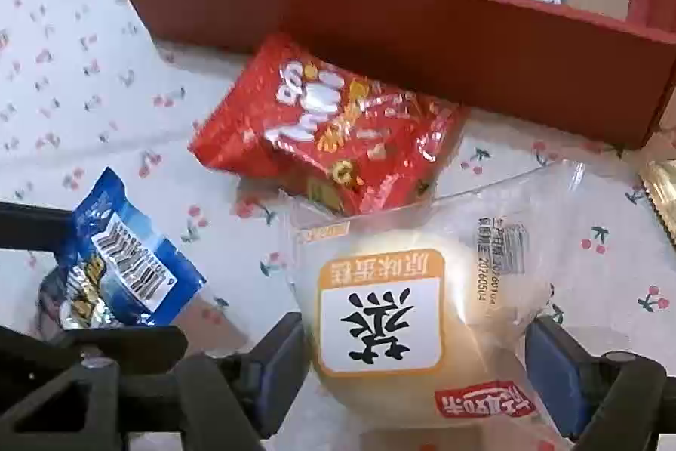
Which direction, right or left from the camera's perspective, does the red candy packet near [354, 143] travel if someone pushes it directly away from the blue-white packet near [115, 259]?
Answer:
right
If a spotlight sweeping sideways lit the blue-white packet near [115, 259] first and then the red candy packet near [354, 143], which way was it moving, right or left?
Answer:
right
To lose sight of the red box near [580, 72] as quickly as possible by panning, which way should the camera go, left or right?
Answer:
left
